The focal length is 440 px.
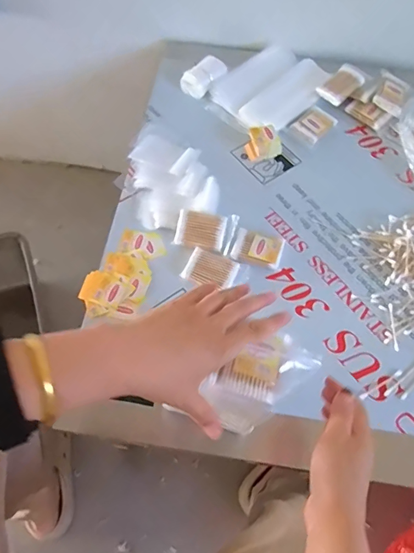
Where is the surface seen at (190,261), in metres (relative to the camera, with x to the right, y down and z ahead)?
(-0.025, -0.022, 0.667)

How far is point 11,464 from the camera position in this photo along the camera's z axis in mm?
652

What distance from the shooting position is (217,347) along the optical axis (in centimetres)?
37.5

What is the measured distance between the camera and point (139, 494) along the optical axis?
925 mm

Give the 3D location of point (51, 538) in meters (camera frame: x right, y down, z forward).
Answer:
(-0.311, 0.523, 0.875)

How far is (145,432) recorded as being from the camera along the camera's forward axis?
22.60 inches

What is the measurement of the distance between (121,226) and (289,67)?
45.6 centimetres

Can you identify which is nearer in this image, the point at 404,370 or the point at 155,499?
the point at 404,370

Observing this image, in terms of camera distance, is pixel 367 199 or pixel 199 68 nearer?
pixel 367 199

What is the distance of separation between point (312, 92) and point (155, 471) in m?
0.832

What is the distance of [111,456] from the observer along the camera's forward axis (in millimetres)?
934

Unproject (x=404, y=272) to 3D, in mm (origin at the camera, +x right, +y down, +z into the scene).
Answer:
(299, -6, 663)

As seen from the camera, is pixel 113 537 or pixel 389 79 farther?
pixel 113 537

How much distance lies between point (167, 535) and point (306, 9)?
142.1 cm

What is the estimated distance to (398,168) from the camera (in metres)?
0.770

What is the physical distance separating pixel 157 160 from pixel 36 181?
675 millimetres

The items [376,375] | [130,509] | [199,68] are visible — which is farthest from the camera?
[130,509]

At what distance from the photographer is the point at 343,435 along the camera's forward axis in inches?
15.20

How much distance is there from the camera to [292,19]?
1279 millimetres

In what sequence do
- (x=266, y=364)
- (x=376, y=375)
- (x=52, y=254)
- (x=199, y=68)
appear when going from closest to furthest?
(x=266, y=364)
(x=376, y=375)
(x=199, y=68)
(x=52, y=254)

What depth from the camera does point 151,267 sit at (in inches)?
26.52

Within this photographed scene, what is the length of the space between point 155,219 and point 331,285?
0.964 feet

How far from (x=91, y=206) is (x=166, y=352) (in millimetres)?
986
